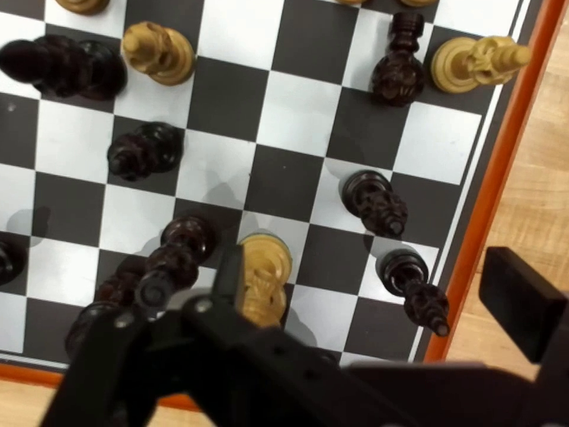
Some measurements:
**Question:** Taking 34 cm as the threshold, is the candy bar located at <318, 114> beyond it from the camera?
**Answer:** not in the image

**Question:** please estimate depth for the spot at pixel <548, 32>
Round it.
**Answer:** about 23 cm

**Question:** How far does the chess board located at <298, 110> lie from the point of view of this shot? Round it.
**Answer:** about 24 cm

